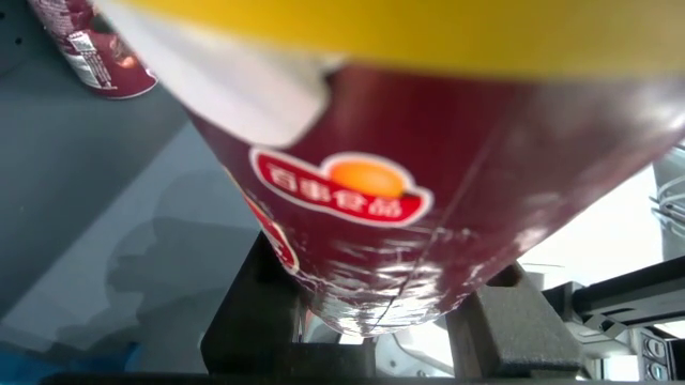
1. Could you estimate how far the spot at pixel (632, 286) is from the camera?
A. 11.9 centimetres
B. 23.0 centimetres
C. 3.2 centimetres
D. 6.2 centimetres
B
2. 17 centimetres: is the spot at pixel (166, 232) farther than that from the camera?
A. Yes
B. No
A
3. Compared to the spot at pixel (29, 293), how much farther from the lens is the spot at pixel (18, 98)?
A. 60.3 centimetres
B. 13.2 centimetres
C. 28.2 centimetres
D. 6.2 centimetres
D
4. quick q: the spot at pixel (60, 358) farther from cam than the spot at pixel (49, 212)?
A. No
B. Yes
A
5. Has the spot at pixel (166, 287) got more than 30 centimetres of space between it and the camera?
A. No
B. Yes
A
6. How distant is the spot at pixel (632, 286) from the spot at pixel (166, 232)?
A. 20.0 centimetres
B. 7.9 centimetres
C. 31.9 centimetres
D. 12.6 centimetres
C
